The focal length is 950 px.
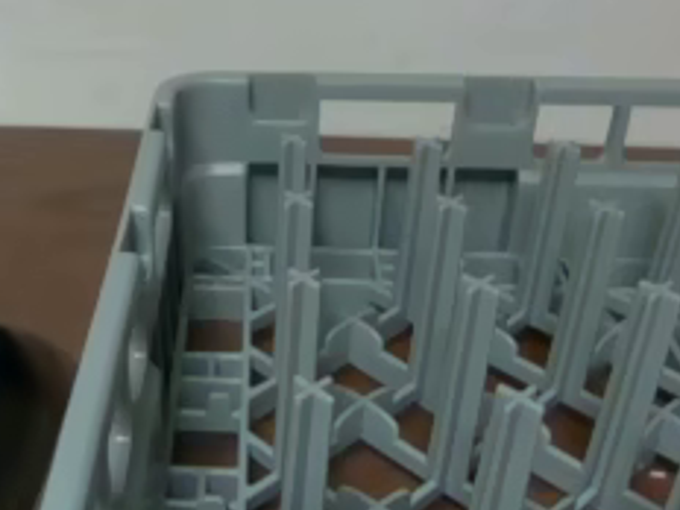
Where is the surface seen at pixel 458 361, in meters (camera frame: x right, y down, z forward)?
(0.035, 0.034, 0.308)

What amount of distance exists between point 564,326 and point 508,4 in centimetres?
28.5

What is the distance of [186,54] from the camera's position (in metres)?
0.586

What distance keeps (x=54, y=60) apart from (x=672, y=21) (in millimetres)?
371

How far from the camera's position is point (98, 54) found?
1.909 ft

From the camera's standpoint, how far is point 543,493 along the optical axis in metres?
0.331

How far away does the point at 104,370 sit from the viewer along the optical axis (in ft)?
0.601

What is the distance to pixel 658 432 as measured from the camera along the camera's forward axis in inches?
13.54

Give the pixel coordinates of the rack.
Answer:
(476, 446)

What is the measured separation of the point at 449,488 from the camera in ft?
1.082

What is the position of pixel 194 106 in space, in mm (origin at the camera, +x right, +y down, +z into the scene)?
(-51, -52, 330)

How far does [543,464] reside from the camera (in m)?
0.332

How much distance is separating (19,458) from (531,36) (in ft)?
1.320

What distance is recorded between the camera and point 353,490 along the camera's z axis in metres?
0.315

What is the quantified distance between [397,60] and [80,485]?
474 millimetres

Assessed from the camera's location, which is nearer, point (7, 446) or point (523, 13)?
point (7, 446)

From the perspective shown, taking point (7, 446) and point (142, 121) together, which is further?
point (142, 121)
